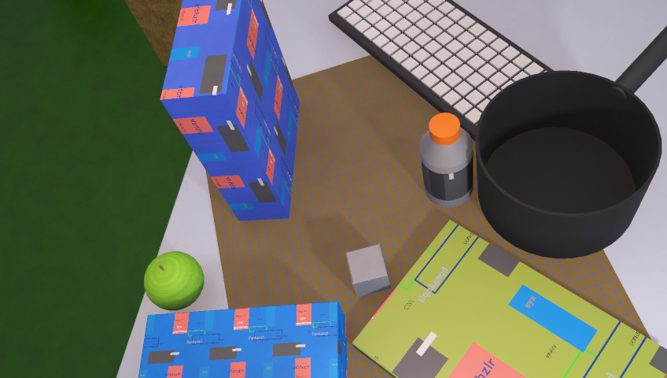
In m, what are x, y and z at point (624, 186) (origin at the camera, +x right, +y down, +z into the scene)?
(0.307, -0.003, 0.693)

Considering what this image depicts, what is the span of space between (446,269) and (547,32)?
0.35 metres

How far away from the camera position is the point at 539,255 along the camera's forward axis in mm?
674

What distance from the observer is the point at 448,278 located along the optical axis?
0.67 m

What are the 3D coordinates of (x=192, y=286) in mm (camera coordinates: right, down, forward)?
(-148, 102, 688)

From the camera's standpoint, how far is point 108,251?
75.72 inches

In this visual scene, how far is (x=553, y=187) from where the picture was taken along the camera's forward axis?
2.322ft

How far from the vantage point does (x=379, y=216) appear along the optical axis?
28.90 inches

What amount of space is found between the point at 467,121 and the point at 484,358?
0.909ft

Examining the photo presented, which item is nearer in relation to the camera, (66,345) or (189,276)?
(189,276)

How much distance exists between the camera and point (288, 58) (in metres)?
0.89

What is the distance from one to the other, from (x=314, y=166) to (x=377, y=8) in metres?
0.25

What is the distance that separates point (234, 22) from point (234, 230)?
0.25 m

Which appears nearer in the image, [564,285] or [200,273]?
[564,285]

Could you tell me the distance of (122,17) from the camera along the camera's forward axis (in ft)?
8.04

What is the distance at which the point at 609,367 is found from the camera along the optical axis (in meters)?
0.59

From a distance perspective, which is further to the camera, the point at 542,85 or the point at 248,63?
the point at 542,85

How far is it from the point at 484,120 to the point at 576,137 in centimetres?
13.5

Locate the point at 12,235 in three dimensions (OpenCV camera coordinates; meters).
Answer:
(-0.988, 0.141, 2.021)

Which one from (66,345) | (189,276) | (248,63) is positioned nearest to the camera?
(248,63)

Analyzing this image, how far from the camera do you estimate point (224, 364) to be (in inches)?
24.55

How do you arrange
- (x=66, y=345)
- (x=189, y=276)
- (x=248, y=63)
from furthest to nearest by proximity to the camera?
(x=66, y=345)
(x=189, y=276)
(x=248, y=63)

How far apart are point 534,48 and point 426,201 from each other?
25.3cm
